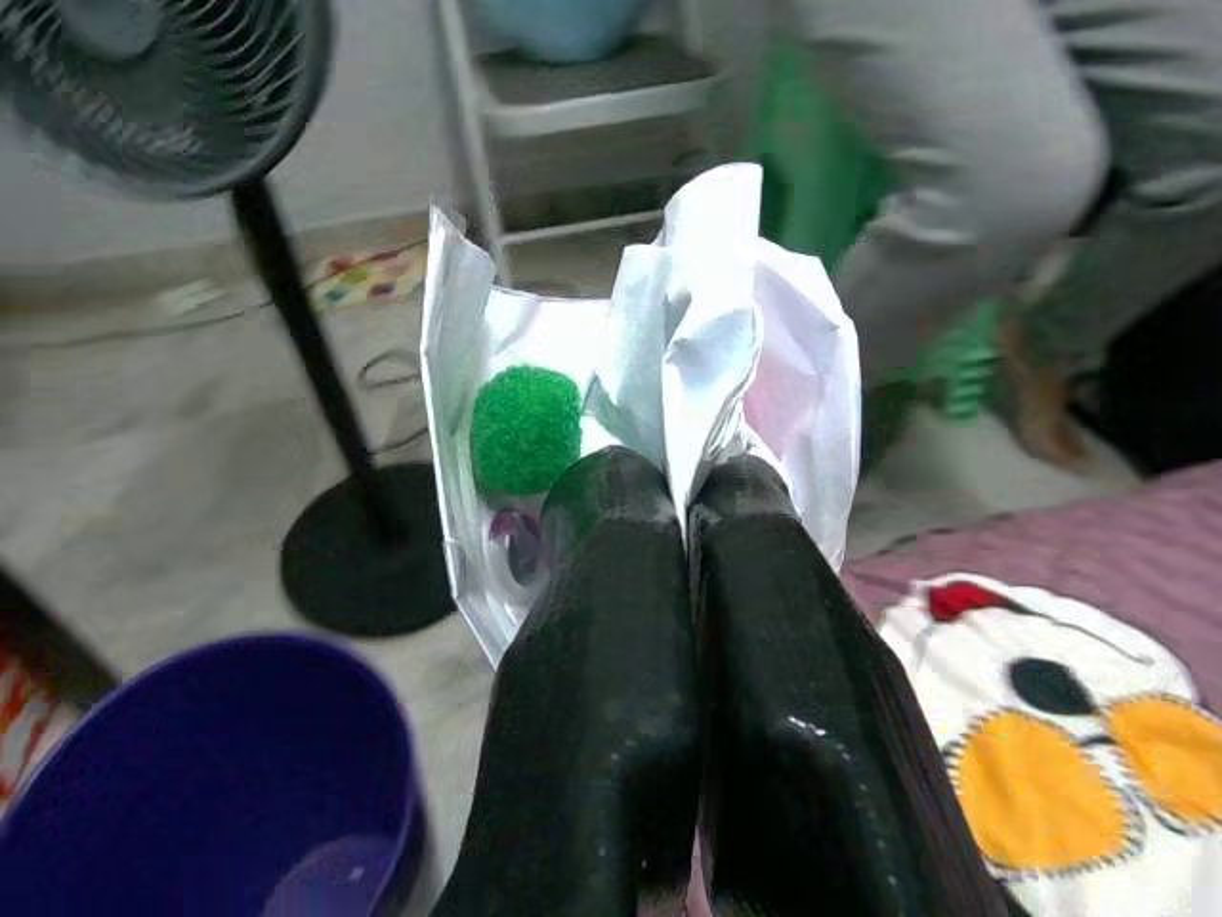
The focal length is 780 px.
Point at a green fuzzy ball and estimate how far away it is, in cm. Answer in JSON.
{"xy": [526, 430], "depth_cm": 11.2}
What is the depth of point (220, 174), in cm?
59.8
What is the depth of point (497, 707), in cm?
6.2
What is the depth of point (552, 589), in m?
0.069
